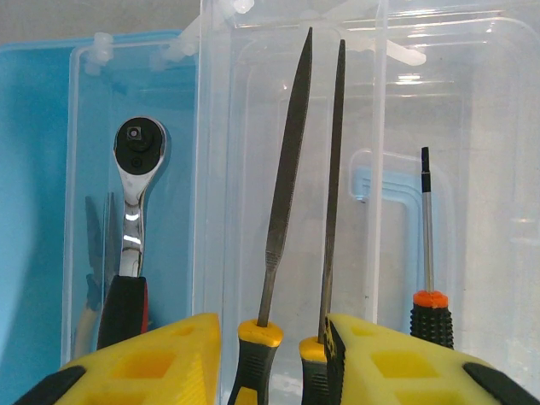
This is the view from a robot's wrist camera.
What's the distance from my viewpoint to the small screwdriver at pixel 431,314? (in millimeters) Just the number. 113
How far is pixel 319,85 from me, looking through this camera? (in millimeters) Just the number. 237
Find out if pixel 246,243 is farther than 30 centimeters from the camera no
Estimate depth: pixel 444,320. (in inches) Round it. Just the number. 4
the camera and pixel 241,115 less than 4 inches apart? no
